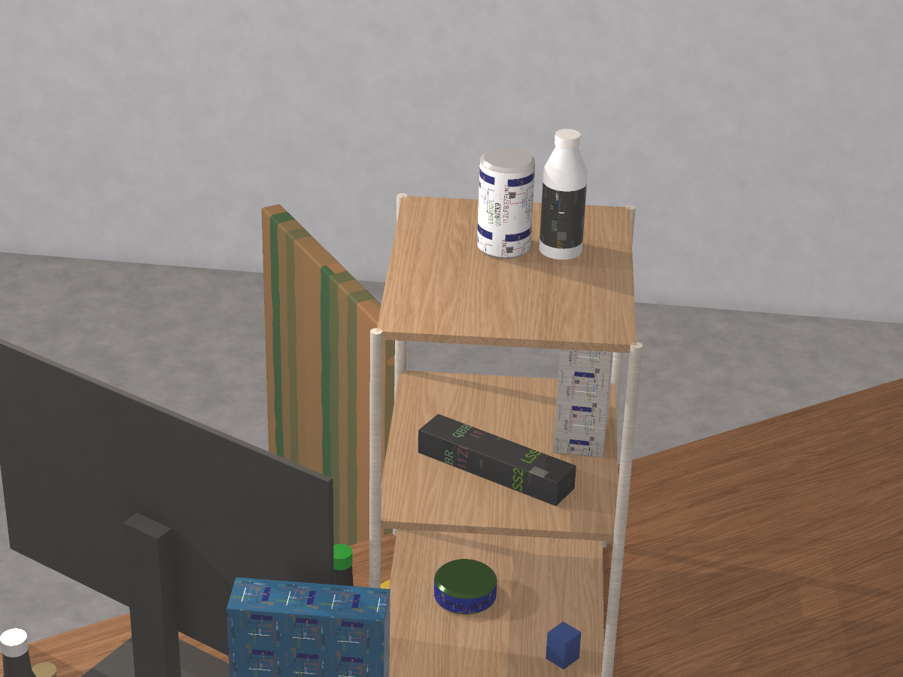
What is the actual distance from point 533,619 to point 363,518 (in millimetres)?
1173

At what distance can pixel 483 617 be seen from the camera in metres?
2.511

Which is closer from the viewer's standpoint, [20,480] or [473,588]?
[20,480]

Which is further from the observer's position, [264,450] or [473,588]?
[473,588]

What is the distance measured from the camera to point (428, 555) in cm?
262.5

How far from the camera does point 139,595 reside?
2.269 metres

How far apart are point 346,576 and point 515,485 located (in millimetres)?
235

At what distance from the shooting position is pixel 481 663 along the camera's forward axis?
2.432 metres

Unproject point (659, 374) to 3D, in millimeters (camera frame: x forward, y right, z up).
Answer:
(4836, 539, -95)

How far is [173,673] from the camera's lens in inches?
91.30

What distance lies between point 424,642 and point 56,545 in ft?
1.628

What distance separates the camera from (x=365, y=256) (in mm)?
5185

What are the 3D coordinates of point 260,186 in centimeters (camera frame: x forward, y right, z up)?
(511.3, -52.3, 41.6)

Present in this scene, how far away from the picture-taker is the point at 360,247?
5173mm

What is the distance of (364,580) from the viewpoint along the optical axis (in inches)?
102.15

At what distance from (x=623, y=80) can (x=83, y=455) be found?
284.2 centimetres

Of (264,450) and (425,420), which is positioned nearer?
(264,450)
